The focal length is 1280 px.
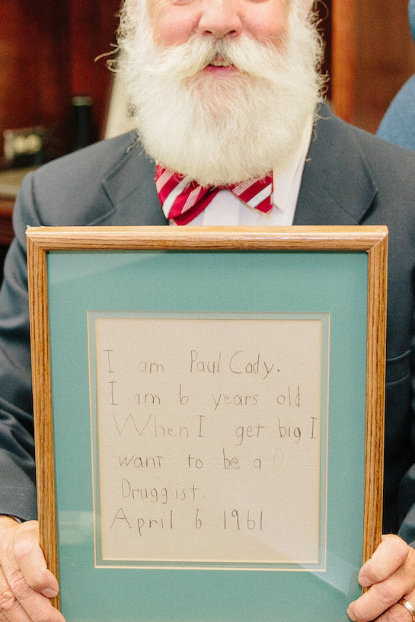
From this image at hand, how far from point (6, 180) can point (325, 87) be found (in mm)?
847

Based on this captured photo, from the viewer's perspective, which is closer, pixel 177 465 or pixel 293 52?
pixel 177 465

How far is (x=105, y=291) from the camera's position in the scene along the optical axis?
0.96m

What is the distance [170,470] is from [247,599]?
12 centimetres

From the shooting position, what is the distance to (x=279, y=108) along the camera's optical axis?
142 centimetres

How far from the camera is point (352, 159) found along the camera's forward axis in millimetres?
1442

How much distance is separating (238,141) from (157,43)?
188mm

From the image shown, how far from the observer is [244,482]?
973 millimetres

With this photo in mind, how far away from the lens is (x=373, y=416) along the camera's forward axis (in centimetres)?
96

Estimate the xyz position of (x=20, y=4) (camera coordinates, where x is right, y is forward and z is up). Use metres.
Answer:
(-0.51, 3.48, 0.84)

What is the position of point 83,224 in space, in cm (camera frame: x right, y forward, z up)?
(-15, 151, 10)

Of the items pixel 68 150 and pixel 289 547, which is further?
pixel 68 150

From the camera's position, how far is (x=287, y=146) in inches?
55.8

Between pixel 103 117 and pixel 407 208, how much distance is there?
7.50 ft

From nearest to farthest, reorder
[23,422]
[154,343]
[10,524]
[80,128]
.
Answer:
1. [154,343]
2. [10,524]
3. [23,422]
4. [80,128]

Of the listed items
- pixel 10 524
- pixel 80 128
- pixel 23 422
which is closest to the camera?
pixel 10 524

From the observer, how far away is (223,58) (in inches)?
56.0

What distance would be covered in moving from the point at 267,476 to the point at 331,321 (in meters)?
0.13

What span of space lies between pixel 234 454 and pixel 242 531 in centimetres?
6

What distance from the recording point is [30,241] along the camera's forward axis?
95 cm

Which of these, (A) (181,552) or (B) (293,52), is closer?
(A) (181,552)

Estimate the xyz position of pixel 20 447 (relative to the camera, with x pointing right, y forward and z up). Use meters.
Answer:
(-0.19, 1.33, -0.14)

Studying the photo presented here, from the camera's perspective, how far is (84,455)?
98 cm
